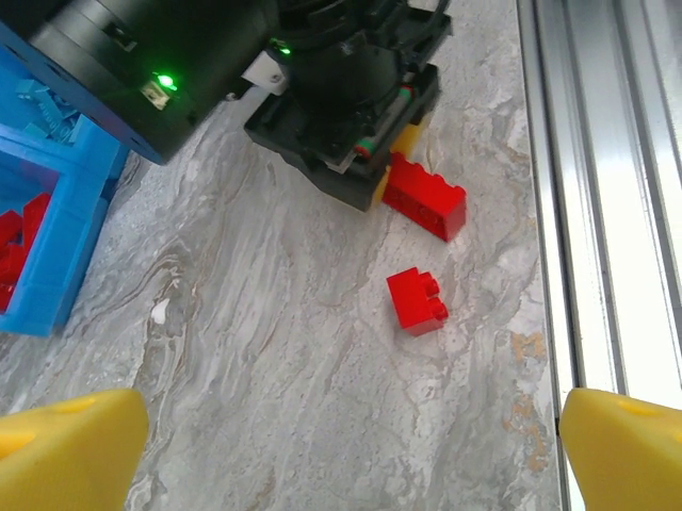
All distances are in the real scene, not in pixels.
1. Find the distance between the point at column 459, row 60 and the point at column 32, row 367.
Between the point at column 459, row 60 and the point at column 32, row 367, the distance is 46.4 centimeters.
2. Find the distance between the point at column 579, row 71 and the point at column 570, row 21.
Between the point at column 579, row 71 and the point at column 570, row 21, the distance is 4.3 centimeters.
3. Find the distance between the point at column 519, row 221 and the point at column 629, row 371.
Between the point at column 519, row 221 and the point at column 629, row 371, the distance is 9.9 centimeters.
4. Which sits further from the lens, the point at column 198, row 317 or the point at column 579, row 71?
Seen from the camera, of the point at column 579, row 71 and the point at column 198, row 317 the further one is the point at column 198, row 317.
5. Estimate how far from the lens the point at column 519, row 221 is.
From the viewpoint of this photo, the point at column 519, row 221 is 25.5 centimeters away.
